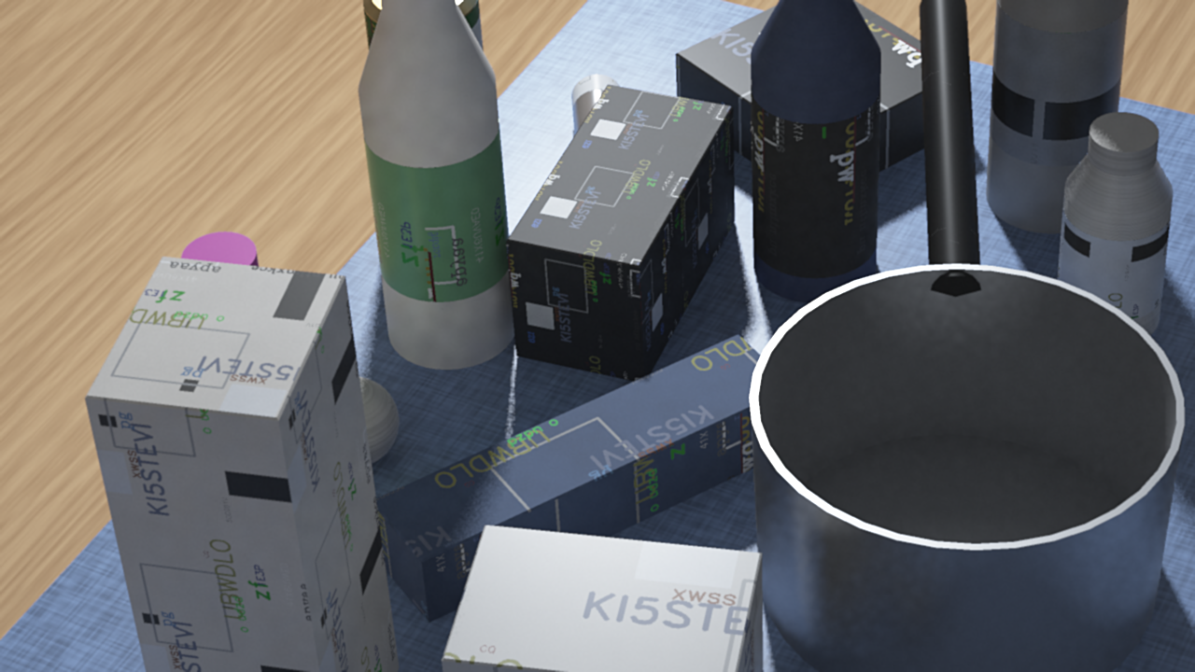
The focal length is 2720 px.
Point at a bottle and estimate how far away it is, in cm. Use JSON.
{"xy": [1118, 218], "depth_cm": 119.3}
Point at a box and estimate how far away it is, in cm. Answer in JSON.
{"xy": [576, 472], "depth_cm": 113.8}
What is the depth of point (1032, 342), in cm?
115.0
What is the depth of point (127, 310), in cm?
242.0
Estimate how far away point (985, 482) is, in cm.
117.0
